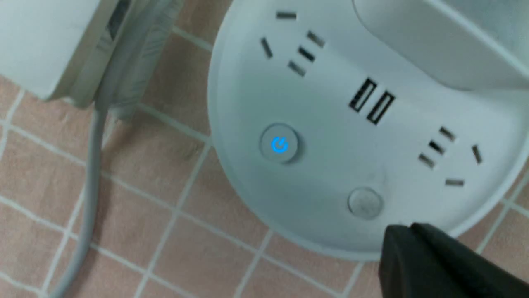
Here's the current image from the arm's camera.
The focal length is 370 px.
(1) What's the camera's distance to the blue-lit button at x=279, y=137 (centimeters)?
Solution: 14.9 centimeters
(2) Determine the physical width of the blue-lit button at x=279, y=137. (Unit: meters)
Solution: 0.015 meters
